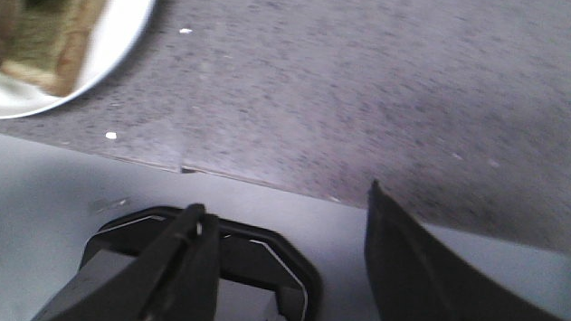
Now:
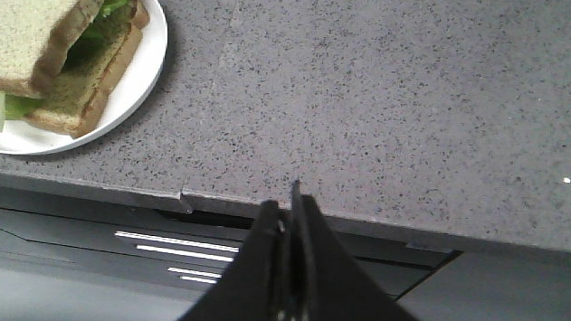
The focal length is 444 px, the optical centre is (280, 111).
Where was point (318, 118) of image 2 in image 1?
[349, 81]
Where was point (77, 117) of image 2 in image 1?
[51, 73]
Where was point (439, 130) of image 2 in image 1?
[508, 109]
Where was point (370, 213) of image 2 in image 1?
hidden
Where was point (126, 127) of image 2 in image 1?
[113, 80]
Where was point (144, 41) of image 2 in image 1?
out of view
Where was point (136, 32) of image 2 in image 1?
out of view
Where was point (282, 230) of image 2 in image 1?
on the gripper
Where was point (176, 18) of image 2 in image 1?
out of view
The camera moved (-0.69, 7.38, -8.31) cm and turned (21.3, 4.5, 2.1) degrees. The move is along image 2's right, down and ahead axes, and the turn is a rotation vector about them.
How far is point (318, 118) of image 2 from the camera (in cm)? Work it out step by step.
In image 1: (349, 81)
Lens distortion: small
Corrected for the turn = (349, 81) rotated by (-21.3, -4.5, -2.1) degrees = (317, 248)
Shift in y = 248 - 118 = 130 px
Pixels from centre = 248 - 111 = 137 px
Depth = (focal length × move down - pixels from centre × move ahead) / shift = (444 × 7.38 - 137 × (-8.31)) / 130 = (3276.72 - (-1138.47)) / 130 = 4415.19 / 130 = 34.0 cm
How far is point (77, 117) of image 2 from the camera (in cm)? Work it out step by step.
In image 1: (51, 73)
Lens distortion: small
Corrected for the turn = (51, 73) rotated by (-21.3, -4.5, -2.1) degrees = (-5, 254)
Shift in y = 254 - 117 = 137 px
Pixels from centre = 254 - 111 = 143 px
Depth = (focal length × move down - pixels from centre × move ahead) / shift = (444 × 7.38 - 143 × (-8.31)) / 137 = (3276.72 - (-1188.33)) / 137 = 4465.05 / 137 = 32.6 cm
